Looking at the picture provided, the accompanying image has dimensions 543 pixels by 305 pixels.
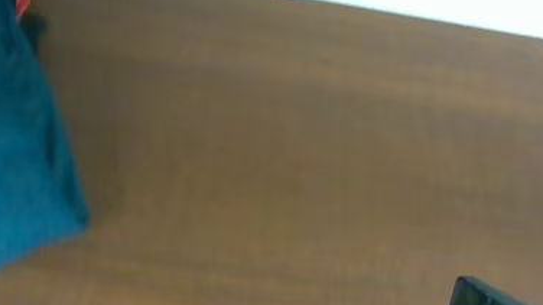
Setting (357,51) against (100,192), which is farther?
(357,51)

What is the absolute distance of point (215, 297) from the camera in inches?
17.04

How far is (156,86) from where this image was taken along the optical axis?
1.752ft

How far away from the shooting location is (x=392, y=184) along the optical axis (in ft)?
1.72

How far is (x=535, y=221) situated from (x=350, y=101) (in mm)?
235

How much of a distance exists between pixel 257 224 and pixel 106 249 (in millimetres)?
149

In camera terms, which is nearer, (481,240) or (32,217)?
(32,217)

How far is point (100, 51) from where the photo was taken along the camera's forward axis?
1.781ft

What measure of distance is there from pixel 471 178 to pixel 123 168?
38.2 centimetres

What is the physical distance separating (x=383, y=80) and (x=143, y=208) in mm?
332

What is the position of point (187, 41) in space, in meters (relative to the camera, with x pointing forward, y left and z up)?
(0.573, 0.106, 0.138)

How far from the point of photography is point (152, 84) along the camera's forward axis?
53.4cm

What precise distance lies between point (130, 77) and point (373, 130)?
289mm

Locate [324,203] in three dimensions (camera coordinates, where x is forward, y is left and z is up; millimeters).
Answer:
(500, -54, -52)

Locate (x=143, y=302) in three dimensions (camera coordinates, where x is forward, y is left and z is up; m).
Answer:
(0.418, 0.116, -0.136)

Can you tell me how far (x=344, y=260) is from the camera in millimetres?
473

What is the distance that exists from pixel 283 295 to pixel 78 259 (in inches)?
7.66

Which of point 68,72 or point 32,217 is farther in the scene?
point 68,72

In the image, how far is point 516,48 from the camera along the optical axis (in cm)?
66.5

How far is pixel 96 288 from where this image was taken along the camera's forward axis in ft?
1.36

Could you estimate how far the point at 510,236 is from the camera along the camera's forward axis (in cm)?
51.9
